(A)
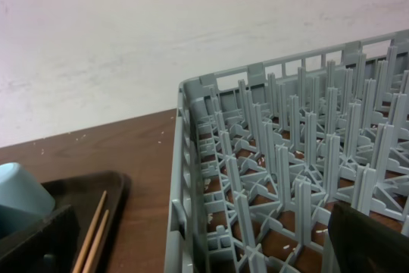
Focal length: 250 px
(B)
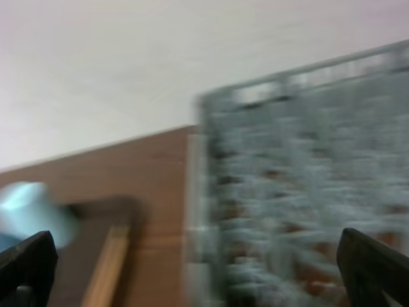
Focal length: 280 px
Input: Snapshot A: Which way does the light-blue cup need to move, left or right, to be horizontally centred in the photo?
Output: Right.
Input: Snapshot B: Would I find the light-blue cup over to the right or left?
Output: Left.
